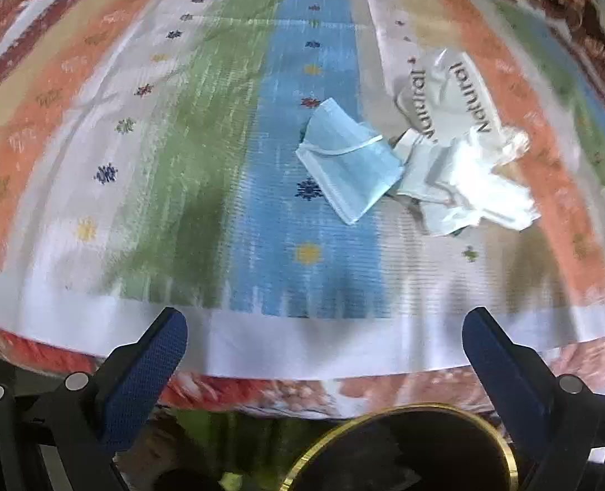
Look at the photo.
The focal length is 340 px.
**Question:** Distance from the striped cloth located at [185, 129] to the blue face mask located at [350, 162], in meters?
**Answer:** My estimate is 0.17 m.

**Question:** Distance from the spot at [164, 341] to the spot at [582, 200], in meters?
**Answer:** My estimate is 0.50 m.

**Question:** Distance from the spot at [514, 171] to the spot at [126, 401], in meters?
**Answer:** My estimate is 0.42 m.

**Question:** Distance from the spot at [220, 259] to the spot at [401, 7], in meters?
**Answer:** My estimate is 0.54 m.

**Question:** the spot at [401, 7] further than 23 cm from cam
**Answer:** yes

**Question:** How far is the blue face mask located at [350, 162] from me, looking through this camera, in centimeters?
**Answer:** Roughly 27 cm from the viewpoint.

